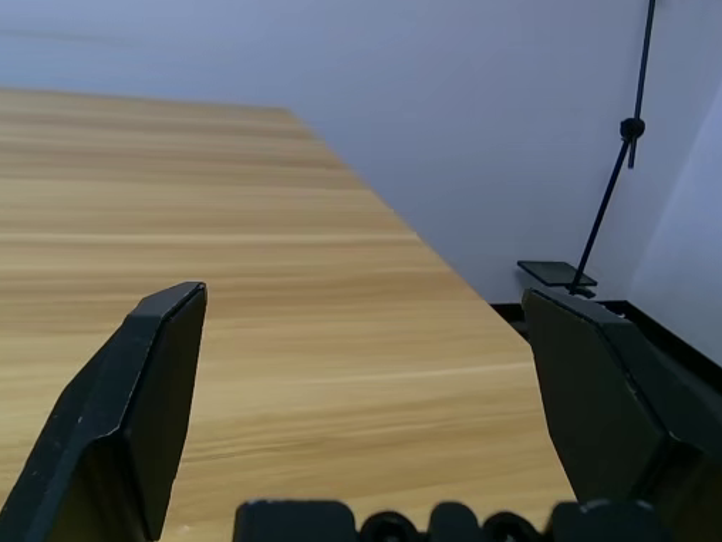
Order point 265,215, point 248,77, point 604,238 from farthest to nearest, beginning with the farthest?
point 604,238, point 248,77, point 265,215

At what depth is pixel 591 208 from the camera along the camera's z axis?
1.62m

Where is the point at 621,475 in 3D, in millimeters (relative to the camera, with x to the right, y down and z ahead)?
(42, 33, 93)

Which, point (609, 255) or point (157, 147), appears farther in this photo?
point (609, 255)

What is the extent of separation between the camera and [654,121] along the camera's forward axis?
5.154ft

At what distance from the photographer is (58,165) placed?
2.058 ft

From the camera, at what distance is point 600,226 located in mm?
1674

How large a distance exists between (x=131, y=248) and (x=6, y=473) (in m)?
0.26

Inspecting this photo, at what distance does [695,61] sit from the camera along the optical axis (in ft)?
5.02

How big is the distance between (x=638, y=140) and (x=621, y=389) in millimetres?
1688

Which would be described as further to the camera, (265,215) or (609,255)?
(609,255)

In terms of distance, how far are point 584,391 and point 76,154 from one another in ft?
2.35

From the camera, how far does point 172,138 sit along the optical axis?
2.645 ft

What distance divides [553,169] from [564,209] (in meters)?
0.14

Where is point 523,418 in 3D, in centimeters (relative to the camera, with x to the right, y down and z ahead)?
(9.6, 8.7, 33.9)

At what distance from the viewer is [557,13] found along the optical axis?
1316 millimetres

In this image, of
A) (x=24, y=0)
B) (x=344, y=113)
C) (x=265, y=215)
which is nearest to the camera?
(x=265, y=215)

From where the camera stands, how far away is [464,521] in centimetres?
6.3

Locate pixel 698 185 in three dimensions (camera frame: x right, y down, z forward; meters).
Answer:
(0.958, -0.243, 1.667)

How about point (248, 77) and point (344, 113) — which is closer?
point (248, 77)

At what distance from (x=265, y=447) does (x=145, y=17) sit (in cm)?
96.2

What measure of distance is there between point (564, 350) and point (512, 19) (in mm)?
1334

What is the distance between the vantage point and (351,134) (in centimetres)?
124.9
